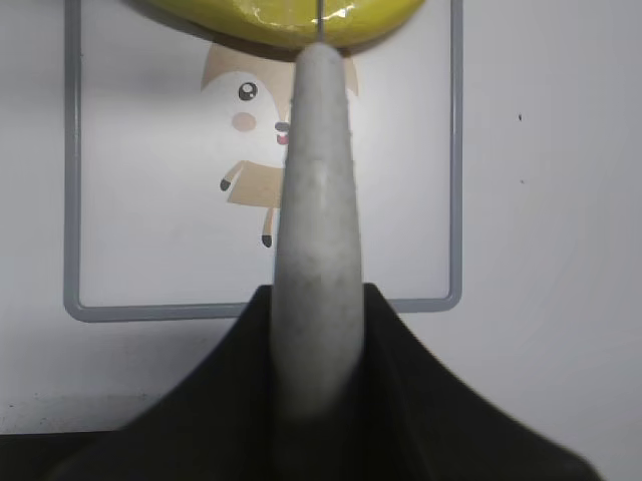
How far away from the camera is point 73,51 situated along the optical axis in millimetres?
267

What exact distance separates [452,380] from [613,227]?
0.294 metres

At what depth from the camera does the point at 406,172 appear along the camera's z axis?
0.295 m

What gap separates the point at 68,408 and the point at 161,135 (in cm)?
15.6

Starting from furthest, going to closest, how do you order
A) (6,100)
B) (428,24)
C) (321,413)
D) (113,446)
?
(428,24), (6,100), (321,413), (113,446)

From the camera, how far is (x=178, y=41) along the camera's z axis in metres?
0.274

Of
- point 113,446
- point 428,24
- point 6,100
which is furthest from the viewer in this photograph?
point 428,24

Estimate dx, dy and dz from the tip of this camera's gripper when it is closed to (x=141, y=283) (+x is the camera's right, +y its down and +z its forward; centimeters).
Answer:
(-9.8, 0.8, 14.9)

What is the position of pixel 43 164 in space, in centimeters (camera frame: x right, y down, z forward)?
(-15.0, -3.1, 26.7)

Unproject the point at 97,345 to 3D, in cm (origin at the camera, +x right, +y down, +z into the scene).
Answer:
(-12.3, 6.8, 27.1)

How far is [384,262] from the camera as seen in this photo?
0.292 meters

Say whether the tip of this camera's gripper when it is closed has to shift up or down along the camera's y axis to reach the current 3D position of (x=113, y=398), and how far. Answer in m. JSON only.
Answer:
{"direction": "down", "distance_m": 0.072}

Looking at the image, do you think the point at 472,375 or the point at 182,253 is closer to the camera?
the point at 182,253

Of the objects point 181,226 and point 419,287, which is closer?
point 181,226

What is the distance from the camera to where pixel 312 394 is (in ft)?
0.272

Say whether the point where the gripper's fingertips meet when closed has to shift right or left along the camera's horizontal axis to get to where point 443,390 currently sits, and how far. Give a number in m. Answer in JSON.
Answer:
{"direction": "right", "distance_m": 0.020}

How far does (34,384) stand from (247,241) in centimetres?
13.6

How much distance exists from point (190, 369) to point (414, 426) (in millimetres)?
238

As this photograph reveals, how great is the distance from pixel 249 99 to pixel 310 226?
0.207 metres

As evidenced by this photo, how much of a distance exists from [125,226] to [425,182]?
174 millimetres

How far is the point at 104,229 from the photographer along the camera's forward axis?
10.54 inches

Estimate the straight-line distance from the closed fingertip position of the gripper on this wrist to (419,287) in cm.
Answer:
18.5

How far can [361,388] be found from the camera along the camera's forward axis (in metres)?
0.088

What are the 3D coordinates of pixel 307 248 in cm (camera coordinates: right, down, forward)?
(-0.3, 0.5, 8.8)

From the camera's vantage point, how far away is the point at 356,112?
0.290 metres

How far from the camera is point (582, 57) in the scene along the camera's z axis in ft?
1.036

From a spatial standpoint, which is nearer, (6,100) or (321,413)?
(321,413)
